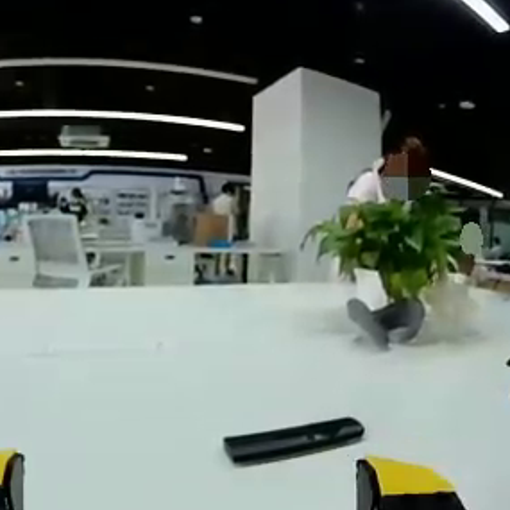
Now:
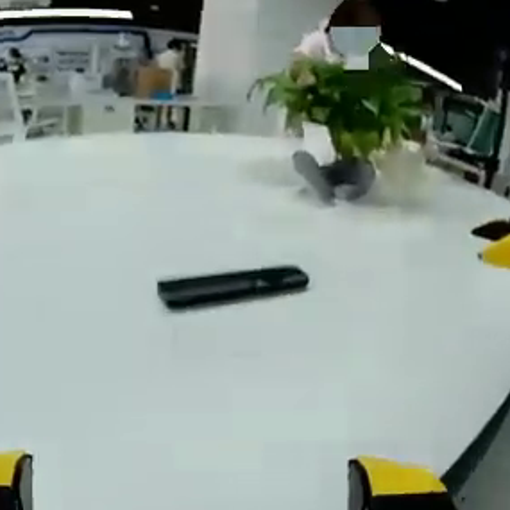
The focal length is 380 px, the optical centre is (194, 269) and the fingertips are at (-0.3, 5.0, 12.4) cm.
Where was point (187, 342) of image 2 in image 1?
[247, 498]
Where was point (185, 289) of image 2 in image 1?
[249, 444]
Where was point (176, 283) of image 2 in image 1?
[240, 439]
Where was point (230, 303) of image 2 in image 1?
[290, 457]
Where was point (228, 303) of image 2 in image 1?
[288, 457]
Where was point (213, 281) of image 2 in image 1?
[276, 436]
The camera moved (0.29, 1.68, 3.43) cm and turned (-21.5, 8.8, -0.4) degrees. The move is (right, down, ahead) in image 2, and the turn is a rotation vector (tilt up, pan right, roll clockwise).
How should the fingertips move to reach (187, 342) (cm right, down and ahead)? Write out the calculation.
Same point in image 1: (247, 498)
Lens distortion: too large to triangulate
Estimated depth ≈ 29.3 cm
Right of the camera = (x - centre x) * depth / focal length = (187 - 194) * 29.3 / 380 = -0.5 cm
Down from the camera = (y - centre y) * depth / focal length = (342 - 269) * 29.3 / 380 = 5.6 cm
From the fingertips = (right, down, depth) - fingertips = (-0.5, 5.6, 29.3) - (-0.3, 5.0, 12.4) = (-0.2, 0.6, 16.9) cm
Would closing now pinch that exact spot? no
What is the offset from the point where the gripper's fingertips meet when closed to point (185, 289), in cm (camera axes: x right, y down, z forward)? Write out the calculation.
Same point in image 1: (249, 444)
Lens distortion: too large to triangulate
Estimated depth ≈ 33.9 cm
Right of the camera = (x - centre x) * depth / focal length = (185 - 194) * 33.9 / 380 = -0.8 cm
Down from the camera = (y - centre y) * depth / focal length = (289 - 269) * 33.9 / 380 = 1.8 cm
From the fingertips = (right, down, depth) - fingertips = (-0.8, 1.8, 33.9) - (-0.3, 5.0, 12.4) = (-0.5, -3.2, 21.5) cm
Would closing now pinch that exact spot? no
